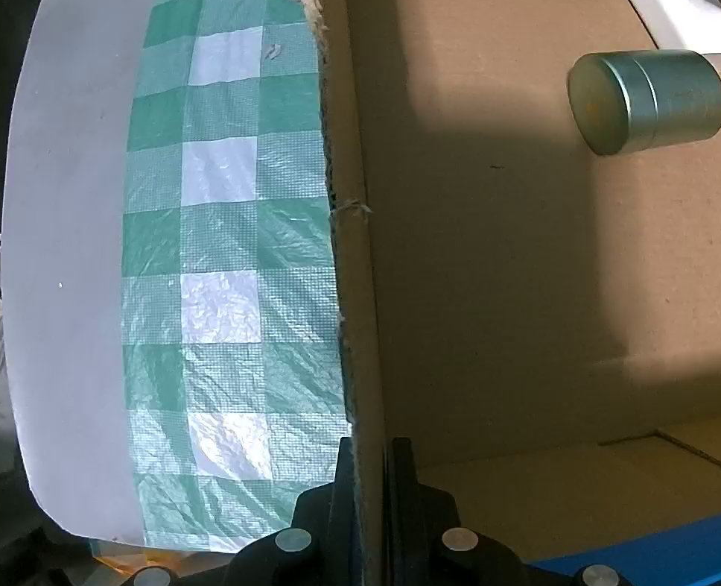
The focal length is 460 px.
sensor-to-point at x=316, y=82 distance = 181 millimetres
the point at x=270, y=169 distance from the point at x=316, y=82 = 43 millimetres
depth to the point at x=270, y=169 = 180 millimetres
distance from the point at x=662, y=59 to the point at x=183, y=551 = 297 millimetres
